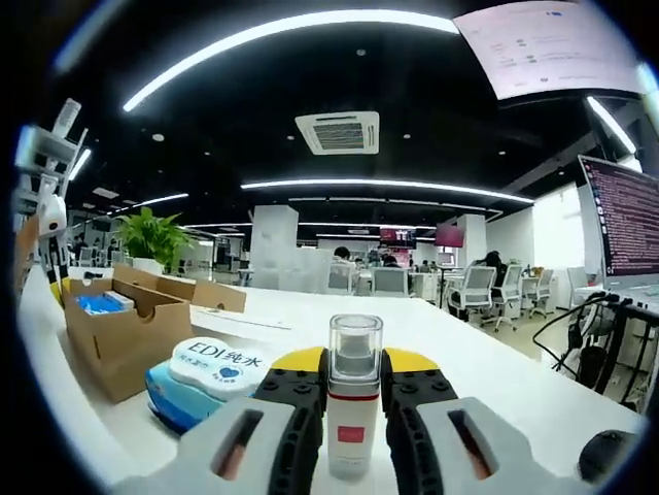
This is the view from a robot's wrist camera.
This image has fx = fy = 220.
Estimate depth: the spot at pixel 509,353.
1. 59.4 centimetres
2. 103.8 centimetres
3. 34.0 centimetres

3.

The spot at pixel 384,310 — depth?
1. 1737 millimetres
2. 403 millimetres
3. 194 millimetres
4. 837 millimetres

4.

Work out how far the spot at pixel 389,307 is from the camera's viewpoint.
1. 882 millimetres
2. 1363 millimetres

1.

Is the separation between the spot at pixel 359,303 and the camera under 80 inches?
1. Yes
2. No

1.

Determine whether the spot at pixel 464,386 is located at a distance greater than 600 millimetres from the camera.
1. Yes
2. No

2.

